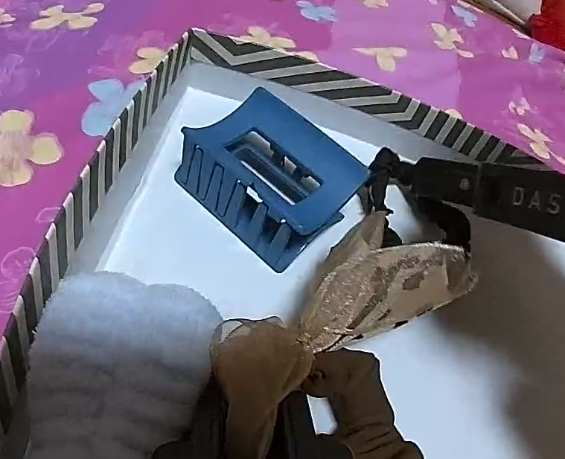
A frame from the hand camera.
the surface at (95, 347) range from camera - 0.102 meters
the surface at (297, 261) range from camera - 0.186 meters
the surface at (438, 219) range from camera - 0.218 meters
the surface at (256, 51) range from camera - 0.215 meters
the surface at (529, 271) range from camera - 0.228 meters
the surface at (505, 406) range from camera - 0.174 meters
